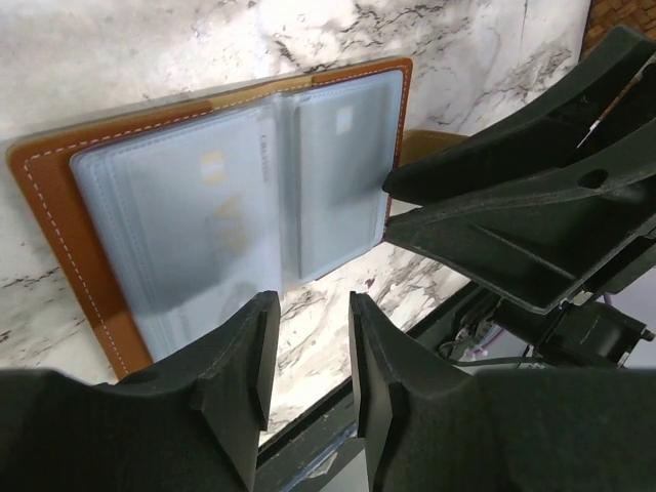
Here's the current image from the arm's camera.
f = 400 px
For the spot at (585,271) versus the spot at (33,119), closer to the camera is the spot at (33,119).
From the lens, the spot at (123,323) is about 143 mm away.
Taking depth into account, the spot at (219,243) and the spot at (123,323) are 44 mm apart.
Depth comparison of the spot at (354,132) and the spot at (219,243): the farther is the spot at (354,132).
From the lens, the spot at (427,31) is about 191 mm away.
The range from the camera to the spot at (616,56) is 162 mm.
